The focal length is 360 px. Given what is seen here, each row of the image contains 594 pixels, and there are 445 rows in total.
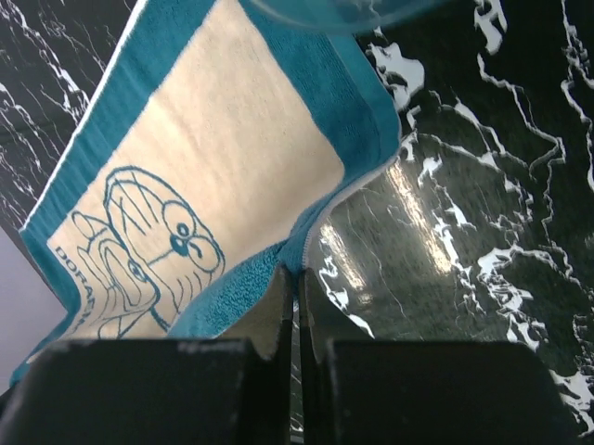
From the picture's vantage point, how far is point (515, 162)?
0.211m

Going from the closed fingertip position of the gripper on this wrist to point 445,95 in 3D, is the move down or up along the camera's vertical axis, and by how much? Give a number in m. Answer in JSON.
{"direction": "up", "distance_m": 0.096}

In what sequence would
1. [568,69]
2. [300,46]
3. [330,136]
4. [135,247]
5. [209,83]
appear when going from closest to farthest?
[568,69] < [300,46] < [330,136] < [209,83] < [135,247]

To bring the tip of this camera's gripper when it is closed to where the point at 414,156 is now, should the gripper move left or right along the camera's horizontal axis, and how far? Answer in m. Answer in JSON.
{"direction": "right", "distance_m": 0.077}

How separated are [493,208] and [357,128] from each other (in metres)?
0.102

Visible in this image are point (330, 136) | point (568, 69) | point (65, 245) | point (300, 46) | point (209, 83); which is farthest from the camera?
point (65, 245)

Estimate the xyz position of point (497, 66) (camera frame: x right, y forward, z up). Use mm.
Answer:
(106, 193, 86)

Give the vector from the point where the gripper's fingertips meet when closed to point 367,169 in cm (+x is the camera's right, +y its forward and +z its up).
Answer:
(4.9, 10.8, 6.0)

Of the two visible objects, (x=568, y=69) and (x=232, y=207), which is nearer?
(x=568, y=69)

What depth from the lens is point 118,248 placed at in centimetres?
51.6

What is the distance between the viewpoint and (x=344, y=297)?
33.5 cm

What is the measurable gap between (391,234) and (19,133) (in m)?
0.536

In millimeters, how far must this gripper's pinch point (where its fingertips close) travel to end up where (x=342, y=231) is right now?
155

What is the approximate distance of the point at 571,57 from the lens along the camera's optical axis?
177mm

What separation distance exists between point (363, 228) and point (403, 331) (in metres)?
0.104

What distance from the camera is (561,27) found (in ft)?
0.569

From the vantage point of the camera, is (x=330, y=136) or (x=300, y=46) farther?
(x=330, y=136)

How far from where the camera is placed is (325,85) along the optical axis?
0.245m

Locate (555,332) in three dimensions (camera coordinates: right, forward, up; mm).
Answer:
(176, 248, -73)

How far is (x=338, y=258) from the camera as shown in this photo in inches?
12.43

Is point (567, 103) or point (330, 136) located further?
point (330, 136)

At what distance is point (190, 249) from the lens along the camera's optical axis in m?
0.421

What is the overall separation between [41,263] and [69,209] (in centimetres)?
24.9

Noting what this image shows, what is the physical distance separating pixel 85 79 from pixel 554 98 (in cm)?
41.1

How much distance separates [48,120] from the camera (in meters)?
0.448

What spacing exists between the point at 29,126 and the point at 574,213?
60.3cm

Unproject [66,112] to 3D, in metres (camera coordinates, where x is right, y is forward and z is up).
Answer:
(-0.275, 0.421, 0.134)
